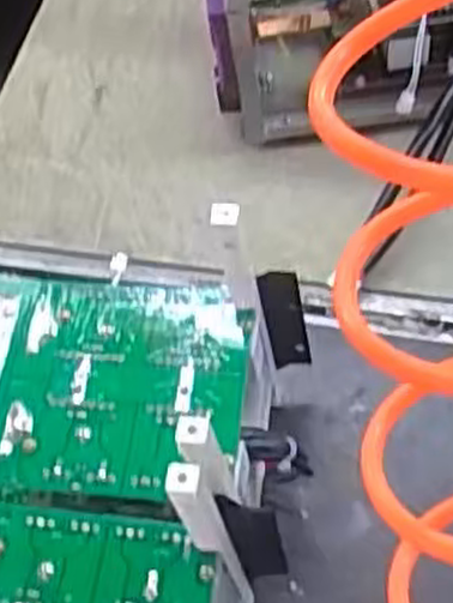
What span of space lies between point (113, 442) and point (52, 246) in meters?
0.27

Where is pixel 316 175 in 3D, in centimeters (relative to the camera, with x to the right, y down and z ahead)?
(7.1, -9.8, 69.5)

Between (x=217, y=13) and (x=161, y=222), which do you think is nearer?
(x=217, y=13)

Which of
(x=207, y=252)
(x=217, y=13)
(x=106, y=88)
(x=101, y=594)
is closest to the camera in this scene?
(x=101, y=594)

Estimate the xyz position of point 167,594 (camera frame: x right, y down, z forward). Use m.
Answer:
(-0.026, 0.129, 0.425)

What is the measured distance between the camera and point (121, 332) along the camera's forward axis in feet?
1.62

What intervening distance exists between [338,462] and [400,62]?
29.4 centimetres

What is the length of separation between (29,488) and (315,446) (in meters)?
0.20

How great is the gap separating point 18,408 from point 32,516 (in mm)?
53

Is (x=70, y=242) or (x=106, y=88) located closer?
(x=70, y=242)

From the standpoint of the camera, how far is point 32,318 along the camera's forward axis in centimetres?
50.4

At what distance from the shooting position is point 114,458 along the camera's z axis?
45.5 centimetres

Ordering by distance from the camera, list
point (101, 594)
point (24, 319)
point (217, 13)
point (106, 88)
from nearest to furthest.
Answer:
point (101, 594) < point (24, 319) < point (217, 13) < point (106, 88)

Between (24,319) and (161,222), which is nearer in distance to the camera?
(24,319)

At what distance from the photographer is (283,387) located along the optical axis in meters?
0.60

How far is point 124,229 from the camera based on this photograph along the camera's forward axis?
26.87 inches

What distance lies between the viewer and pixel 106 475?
1.464 feet

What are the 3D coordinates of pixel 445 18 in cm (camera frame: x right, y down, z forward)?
(15.9, -20.5, 62.8)

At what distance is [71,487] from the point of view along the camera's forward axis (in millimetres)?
452

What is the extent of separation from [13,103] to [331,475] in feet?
1.43

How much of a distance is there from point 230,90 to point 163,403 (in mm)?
290

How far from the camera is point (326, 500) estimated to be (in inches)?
22.39

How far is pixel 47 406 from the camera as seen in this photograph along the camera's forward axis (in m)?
0.47
